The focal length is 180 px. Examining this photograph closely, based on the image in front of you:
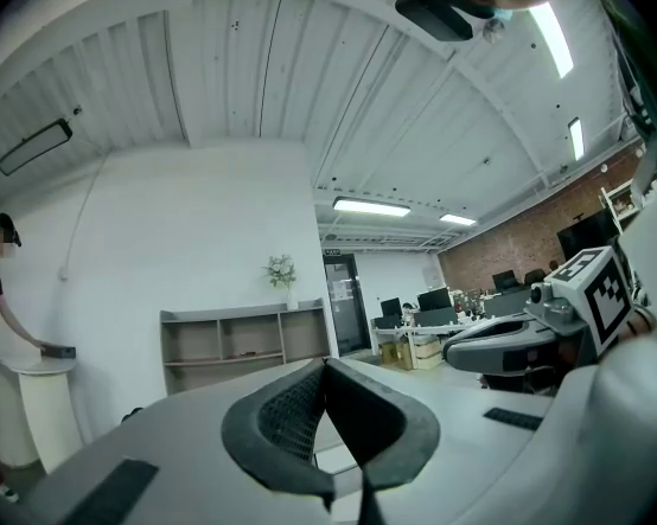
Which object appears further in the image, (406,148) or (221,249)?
(406,148)

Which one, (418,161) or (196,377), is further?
(418,161)

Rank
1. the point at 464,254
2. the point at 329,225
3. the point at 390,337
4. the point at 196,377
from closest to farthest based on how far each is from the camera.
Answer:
the point at 196,377 < the point at 329,225 < the point at 390,337 < the point at 464,254

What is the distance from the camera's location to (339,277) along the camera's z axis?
4.24 metres

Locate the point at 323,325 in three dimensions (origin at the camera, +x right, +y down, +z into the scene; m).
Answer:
(-0.030, 0.372, 1.018)

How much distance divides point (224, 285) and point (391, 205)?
2250 millimetres

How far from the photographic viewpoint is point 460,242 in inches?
192.20

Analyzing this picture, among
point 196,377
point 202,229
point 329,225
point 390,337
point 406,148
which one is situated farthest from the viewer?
point 390,337

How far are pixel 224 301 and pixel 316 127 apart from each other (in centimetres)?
176.6

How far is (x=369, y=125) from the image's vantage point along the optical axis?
160.5cm

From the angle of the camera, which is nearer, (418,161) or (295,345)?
(295,345)

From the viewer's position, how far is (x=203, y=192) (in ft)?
3.63

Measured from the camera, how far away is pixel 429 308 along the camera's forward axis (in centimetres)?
271.8

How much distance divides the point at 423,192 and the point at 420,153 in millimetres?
1009

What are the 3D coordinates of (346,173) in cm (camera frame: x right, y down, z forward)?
(25.0, -119.6, 228.2)

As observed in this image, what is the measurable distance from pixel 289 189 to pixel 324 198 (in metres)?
1.26

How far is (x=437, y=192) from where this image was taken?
2.93m

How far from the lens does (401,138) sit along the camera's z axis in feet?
5.89

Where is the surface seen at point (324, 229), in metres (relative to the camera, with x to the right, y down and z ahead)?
(-0.077, -0.630, 3.356)

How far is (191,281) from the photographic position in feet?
2.96

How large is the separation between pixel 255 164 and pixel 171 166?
708 mm

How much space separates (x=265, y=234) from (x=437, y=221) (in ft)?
14.21

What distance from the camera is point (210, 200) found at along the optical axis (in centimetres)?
110.6
